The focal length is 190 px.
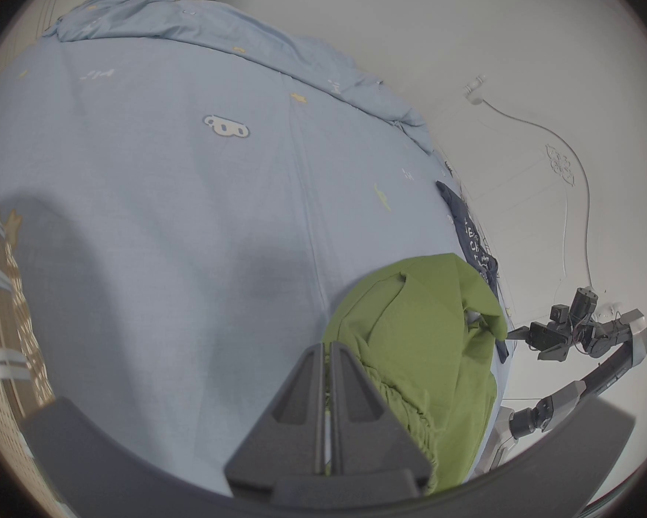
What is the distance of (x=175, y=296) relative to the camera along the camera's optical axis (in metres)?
0.10

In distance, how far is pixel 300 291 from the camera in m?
0.15

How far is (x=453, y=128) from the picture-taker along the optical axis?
85.1 centimetres

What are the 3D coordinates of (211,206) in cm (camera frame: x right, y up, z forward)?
(-8.6, 3.9, 13.1)

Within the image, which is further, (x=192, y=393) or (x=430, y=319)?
(x=430, y=319)

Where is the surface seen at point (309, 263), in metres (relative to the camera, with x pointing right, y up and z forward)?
(-0.012, -0.004, 0.164)

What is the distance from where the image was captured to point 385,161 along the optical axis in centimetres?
36.7

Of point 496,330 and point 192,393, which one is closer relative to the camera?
point 192,393

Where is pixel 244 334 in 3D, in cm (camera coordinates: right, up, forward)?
(-5.1, -4.9, 11.5)

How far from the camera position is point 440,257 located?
260 millimetres

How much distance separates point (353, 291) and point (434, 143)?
129.0 cm

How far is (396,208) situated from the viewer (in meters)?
0.31

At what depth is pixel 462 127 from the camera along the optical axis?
2.652ft

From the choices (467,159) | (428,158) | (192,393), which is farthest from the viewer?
(467,159)

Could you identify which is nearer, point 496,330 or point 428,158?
point 496,330

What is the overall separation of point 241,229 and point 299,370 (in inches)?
4.33

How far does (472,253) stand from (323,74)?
2.230ft

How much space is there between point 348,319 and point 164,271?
13.0 centimetres

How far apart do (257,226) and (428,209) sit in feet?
1.35

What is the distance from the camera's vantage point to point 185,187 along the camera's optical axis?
123mm

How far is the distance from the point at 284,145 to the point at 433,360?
0.28 meters

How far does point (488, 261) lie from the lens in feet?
1.89

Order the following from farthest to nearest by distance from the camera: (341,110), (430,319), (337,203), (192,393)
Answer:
(341,110) → (337,203) → (430,319) → (192,393)
